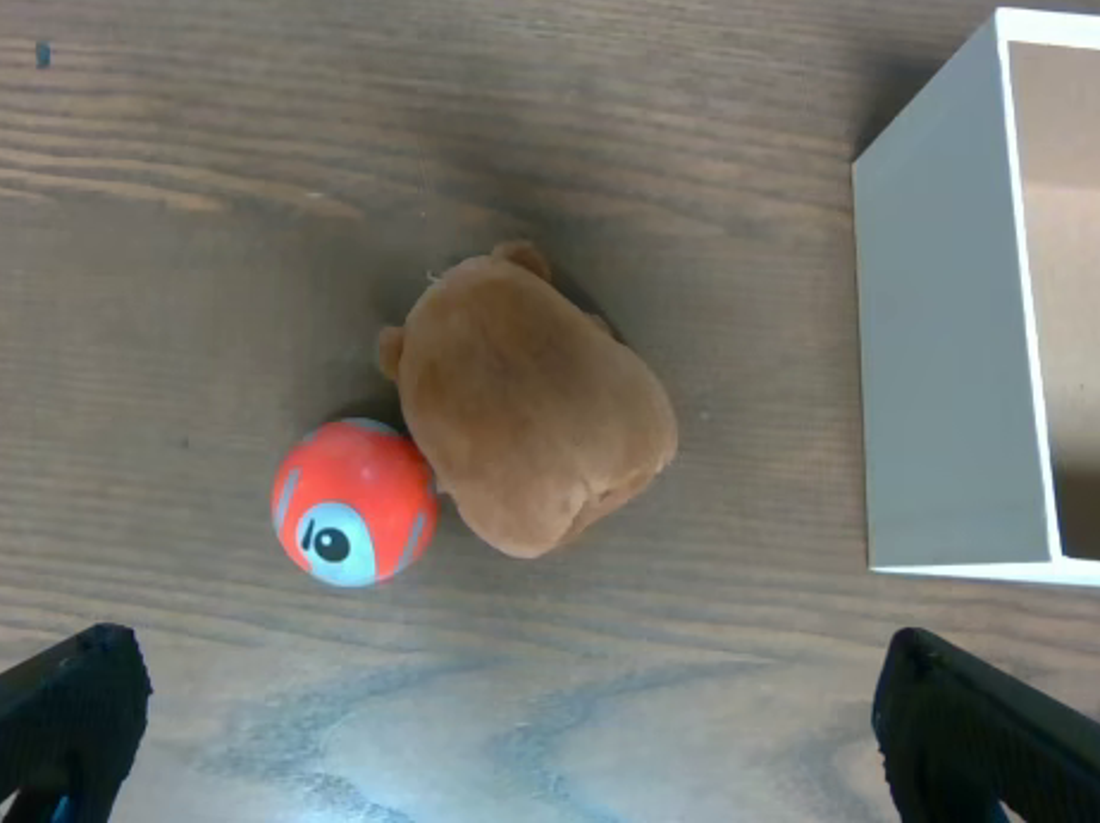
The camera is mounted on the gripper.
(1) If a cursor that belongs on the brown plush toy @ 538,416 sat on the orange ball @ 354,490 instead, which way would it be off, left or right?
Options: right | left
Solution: left
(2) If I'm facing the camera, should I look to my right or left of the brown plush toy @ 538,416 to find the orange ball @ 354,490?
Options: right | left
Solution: right
